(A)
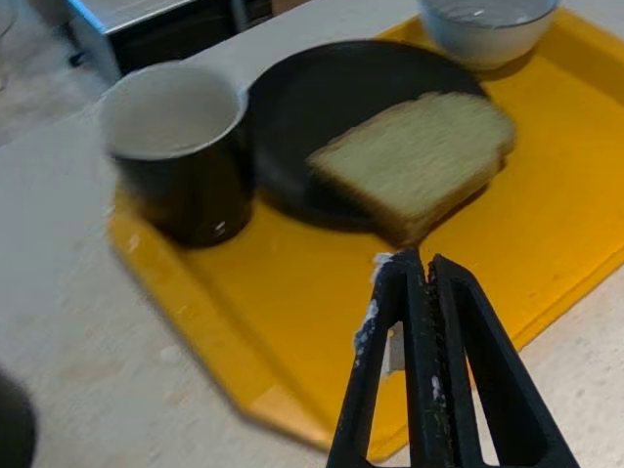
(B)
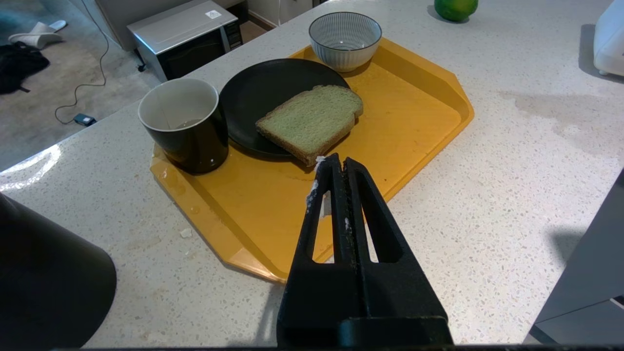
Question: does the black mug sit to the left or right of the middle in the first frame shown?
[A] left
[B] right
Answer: A

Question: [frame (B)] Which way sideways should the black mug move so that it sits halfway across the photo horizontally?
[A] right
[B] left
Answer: A

